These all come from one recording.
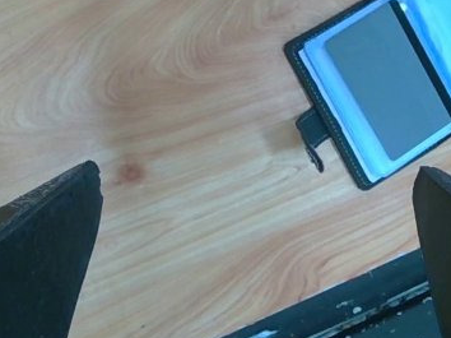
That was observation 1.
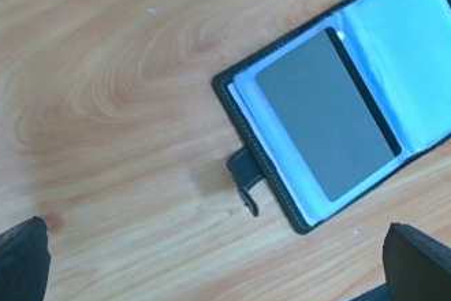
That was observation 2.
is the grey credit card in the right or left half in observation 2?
right
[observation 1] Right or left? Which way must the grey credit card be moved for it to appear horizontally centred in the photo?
left
